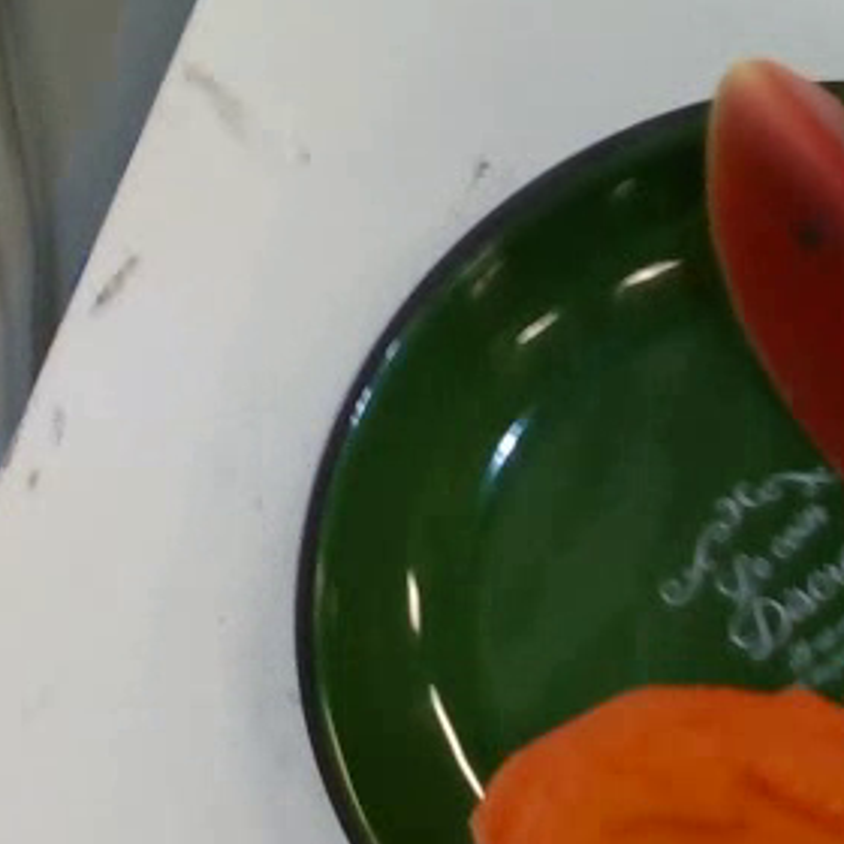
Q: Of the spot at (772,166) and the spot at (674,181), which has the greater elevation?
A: spot at (772,166)
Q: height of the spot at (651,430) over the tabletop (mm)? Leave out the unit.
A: 0
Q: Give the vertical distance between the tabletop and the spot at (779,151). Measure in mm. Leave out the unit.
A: 70
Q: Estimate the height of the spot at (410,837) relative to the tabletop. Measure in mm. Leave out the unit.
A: 20
